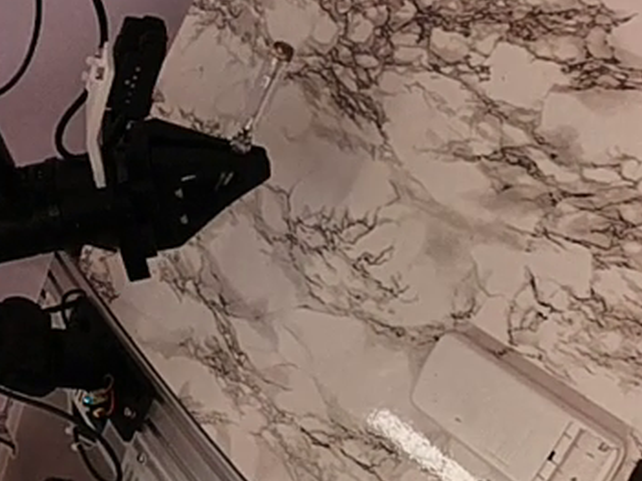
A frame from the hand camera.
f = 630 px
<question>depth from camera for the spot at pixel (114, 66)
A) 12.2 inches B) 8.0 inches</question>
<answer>A)</answer>
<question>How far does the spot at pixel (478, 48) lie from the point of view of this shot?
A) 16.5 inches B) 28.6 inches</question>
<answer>A)</answer>
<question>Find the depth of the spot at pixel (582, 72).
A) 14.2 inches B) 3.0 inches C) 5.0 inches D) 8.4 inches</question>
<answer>A)</answer>
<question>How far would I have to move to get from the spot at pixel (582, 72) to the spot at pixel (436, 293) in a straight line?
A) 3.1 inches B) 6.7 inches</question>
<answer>B)</answer>
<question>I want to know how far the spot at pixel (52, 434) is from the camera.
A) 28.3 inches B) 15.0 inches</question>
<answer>A)</answer>
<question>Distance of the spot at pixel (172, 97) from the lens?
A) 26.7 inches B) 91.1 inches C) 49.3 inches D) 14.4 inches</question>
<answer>A)</answer>
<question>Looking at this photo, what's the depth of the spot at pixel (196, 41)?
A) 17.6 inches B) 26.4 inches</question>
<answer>B)</answer>
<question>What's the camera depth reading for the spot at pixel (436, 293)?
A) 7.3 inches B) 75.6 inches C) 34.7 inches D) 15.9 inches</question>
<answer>D)</answer>
